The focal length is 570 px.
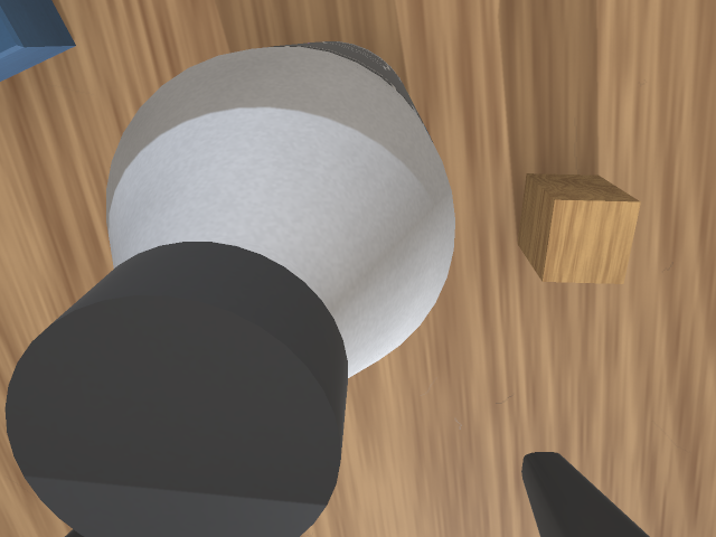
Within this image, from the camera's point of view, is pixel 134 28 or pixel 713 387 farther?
pixel 713 387

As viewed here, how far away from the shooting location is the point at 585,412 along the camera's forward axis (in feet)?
0.92

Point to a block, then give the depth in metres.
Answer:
(577, 228), 0.202 metres

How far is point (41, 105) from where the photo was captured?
23.3 centimetres

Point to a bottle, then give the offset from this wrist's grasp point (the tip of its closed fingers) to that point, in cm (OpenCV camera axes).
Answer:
(228, 333), offset (-1.0, -3.2, -6.2)

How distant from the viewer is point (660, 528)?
305 mm

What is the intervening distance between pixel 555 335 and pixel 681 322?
56mm

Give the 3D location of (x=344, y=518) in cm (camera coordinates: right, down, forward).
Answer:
(-0.8, 13.5, 31.0)

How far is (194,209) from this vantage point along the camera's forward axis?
69 mm

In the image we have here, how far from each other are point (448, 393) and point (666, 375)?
102 millimetres

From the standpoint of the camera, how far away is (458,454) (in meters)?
0.29

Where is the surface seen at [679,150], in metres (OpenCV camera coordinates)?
(0.129, -0.047, 0.231)

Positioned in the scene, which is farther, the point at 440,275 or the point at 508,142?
the point at 508,142

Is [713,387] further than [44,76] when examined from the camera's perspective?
Yes

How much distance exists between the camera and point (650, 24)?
0.702ft

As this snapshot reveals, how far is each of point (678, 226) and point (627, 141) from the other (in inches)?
1.77

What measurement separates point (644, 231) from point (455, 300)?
0.09 m

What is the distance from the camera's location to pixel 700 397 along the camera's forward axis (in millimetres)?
274

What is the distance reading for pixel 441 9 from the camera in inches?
8.45
